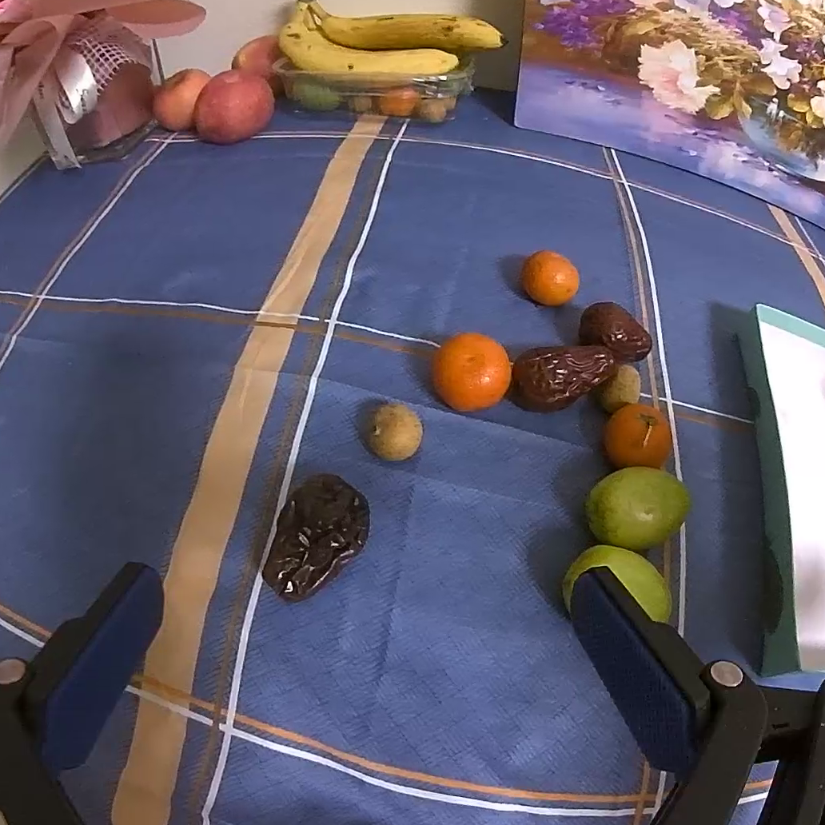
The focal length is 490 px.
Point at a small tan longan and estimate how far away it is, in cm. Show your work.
Pixel: (392, 431)
Endpoints: (363, 432), (423, 432)
Span in the image = 423 - 363 = 60 px
Actual span ≈ 2.8 cm
Depth = focal length * actual span / span in the image = 490 * 2.8 / 60 = 22.9 cm
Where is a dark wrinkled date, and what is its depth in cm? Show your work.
Pixel: (315, 536)
Endpoints: (264, 579), (358, 490)
Span in the image = sqrt((358 - 264)^2 + (579 - 490)^2) = 129 px
Actual span ≈ 5.4 cm
Depth = focal length * actual span / span in the image = 490 * 5.4 / 129 = 20.5 cm
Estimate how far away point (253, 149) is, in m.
0.386
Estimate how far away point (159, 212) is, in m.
0.349
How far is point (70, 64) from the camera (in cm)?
27.7
